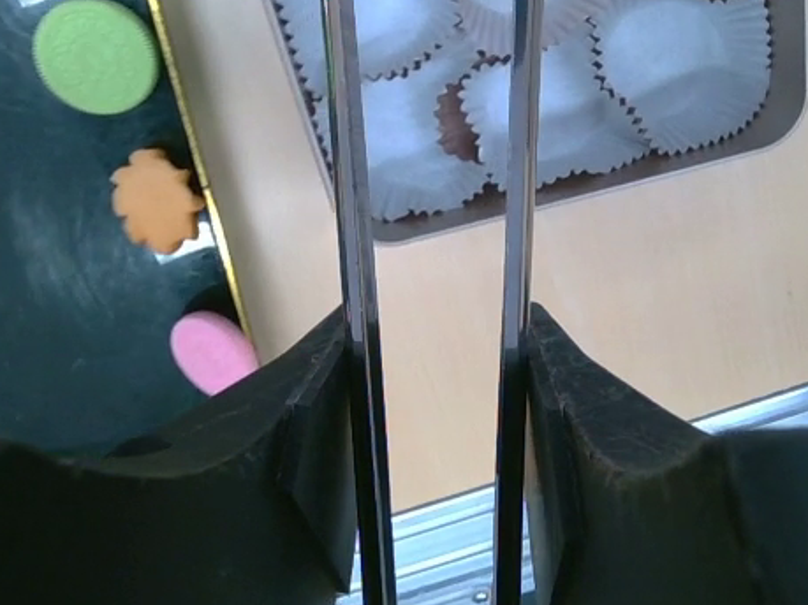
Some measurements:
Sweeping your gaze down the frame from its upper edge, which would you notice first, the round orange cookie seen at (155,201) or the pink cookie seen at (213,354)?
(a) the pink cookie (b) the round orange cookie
b
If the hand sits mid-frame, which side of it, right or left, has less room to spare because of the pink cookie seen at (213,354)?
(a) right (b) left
b
